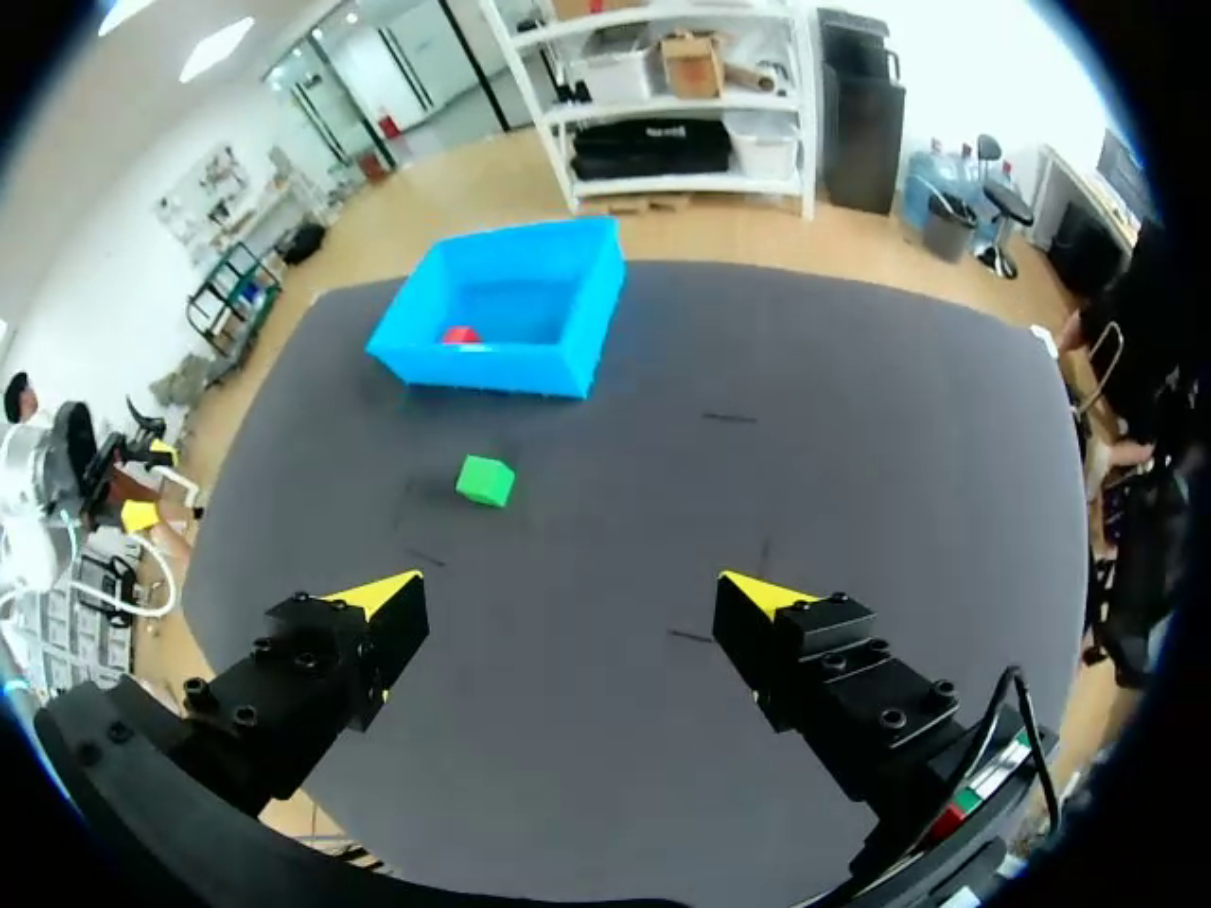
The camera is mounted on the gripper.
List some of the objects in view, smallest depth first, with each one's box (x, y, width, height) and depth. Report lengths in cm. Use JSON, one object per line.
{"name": "green cube", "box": [456, 456, 59, 51], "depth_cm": 29.7}
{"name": "red block", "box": [443, 325, 40, 19], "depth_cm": 37.6}
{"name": "blue plastic bin", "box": [367, 218, 259, 181], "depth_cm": 41.0}
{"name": "white storage box", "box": [723, 112, 77, 68], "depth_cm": 113.4}
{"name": "white metal shelf", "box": [573, 172, 229, 27], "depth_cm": 140.3}
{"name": "black bag", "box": [571, 117, 159, 63], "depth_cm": 140.5}
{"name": "black bag", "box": [278, 221, 47, 46], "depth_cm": 281.1}

